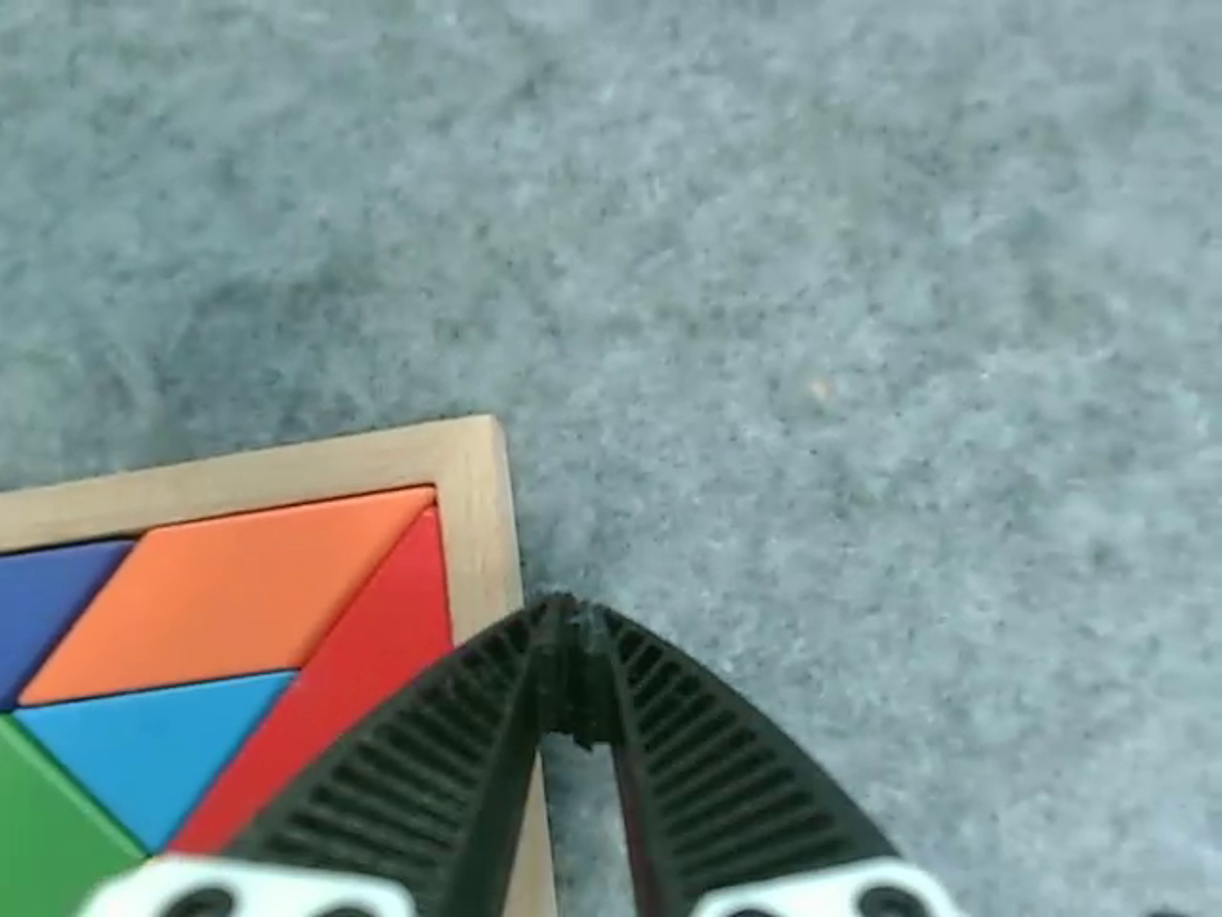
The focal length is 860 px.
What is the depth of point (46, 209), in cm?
16.0
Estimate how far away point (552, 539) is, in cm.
14.0
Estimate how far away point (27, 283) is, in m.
0.158
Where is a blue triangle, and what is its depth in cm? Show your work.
Pixel: (146, 749)
Edge pixels: (153, 689), (173, 829)
Apparent size = sqrt((173 - 153)**2 + (829 - 689)**2) = 141 px
Actual size ~ 2.1 cm
Distance from the camera = focal length * actual size / apparent size = 860 * 2.1 / 141 = 12.8 cm
